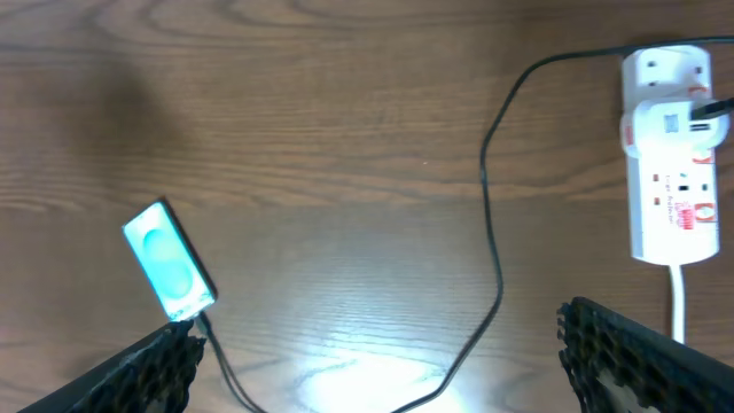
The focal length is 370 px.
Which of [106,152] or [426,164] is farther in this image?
[106,152]

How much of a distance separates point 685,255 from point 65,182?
72.1 centimetres

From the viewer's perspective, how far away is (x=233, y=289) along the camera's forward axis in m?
0.451

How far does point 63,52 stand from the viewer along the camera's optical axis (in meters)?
0.499

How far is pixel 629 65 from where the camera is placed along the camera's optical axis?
1.179 ft

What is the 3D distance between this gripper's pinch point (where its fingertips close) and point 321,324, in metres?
0.355

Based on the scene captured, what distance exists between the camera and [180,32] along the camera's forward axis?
0.467 m

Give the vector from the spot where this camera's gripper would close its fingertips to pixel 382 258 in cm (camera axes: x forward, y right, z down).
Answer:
(32.4, 2.2, 2.6)

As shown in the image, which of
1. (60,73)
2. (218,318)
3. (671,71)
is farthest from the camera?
(60,73)

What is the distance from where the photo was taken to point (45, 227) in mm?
502

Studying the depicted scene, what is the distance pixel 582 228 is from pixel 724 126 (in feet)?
0.456

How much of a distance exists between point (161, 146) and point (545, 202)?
46.1 cm

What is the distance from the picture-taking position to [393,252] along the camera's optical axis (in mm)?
416

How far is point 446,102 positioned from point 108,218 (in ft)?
1.483

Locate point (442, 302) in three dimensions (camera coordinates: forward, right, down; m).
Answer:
(0.406, 0.086, 0.106)

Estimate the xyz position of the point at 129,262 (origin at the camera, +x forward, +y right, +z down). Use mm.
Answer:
(478, -303, 74)

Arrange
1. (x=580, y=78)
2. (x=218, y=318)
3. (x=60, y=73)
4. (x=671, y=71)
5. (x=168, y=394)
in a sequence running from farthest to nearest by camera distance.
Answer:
(x=60, y=73) > (x=218, y=318) > (x=580, y=78) > (x=671, y=71) > (x=168, y=394)

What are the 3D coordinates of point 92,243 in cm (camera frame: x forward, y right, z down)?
(48.9, -35.9, 5.2)

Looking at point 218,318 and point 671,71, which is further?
point 218,318

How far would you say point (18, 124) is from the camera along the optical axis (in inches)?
20.15

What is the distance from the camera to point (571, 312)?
0.292 ft

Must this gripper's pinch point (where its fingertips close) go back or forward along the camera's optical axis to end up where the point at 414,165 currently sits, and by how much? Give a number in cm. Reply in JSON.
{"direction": "forward", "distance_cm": 31.8}

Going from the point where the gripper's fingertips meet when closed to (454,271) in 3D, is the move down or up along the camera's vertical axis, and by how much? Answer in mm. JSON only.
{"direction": "down", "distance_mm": 37}

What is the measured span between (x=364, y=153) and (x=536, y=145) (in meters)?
0.184

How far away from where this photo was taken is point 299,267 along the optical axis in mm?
436

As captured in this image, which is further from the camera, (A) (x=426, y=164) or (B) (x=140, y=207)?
(B) (x=140, y=207)

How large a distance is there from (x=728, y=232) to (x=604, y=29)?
0.766ft
